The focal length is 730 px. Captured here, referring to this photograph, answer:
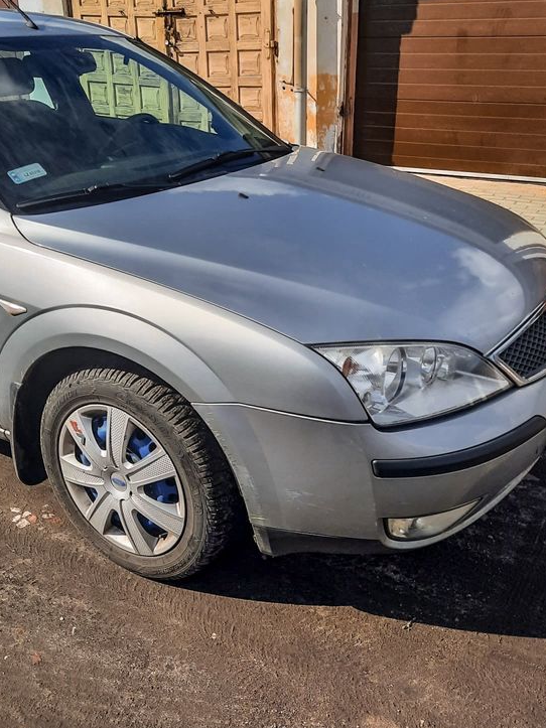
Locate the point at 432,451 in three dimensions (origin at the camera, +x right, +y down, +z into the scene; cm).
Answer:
(43, 23, 196)

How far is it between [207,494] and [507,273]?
123 cm

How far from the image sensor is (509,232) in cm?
280

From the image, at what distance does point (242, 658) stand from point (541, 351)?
1.33m

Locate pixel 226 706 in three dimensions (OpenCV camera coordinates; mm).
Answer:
(-131, 950, 2054)

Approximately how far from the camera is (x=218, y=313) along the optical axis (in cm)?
200

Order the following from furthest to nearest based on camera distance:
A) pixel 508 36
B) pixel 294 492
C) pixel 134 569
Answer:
1. pixel 508 36
2. pixel 134 569
3. pixel 294 492

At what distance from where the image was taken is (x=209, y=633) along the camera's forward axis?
229cm

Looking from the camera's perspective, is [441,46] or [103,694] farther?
[441,46]

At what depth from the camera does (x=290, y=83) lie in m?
8.43

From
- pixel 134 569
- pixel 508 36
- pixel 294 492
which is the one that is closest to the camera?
pixel 294 492

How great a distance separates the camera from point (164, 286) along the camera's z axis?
2078 millimetres

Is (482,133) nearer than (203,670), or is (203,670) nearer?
(203,670)

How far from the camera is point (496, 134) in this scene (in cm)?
785

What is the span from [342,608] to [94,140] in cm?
195

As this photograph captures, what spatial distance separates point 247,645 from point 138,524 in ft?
1.68

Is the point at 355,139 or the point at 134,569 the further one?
the point at 355,139

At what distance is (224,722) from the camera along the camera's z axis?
200 cm

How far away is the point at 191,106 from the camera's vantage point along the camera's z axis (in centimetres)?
337

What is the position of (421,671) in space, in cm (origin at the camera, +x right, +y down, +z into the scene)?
(43, 89, 216)

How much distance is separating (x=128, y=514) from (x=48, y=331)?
647 millimetres

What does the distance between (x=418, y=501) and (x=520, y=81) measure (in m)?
6.80

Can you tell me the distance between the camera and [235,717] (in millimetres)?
2019
